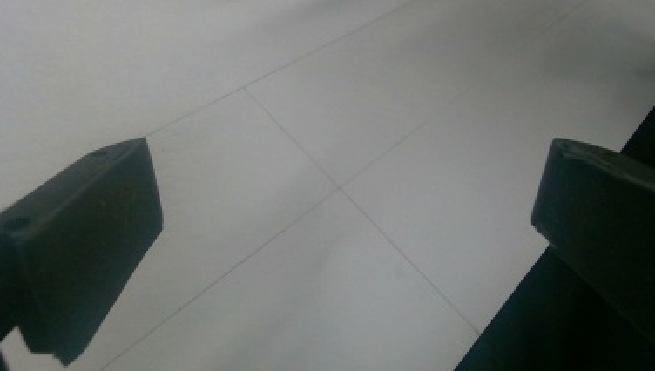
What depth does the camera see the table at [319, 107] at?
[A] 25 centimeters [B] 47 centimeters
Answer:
[A] 25 centimeters
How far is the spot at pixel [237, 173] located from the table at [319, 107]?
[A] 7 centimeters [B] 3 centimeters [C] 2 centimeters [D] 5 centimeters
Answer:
[A] 7 centimeters
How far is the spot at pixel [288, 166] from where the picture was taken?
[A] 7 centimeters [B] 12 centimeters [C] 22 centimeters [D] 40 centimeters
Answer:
[C] 22 centimeters
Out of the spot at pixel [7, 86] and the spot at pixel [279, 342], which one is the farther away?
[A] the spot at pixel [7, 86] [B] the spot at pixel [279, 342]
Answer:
[A] the spot at pixel [7, 86]
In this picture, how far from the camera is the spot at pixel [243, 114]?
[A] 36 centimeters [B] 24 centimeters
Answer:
[B] 24 centimeters
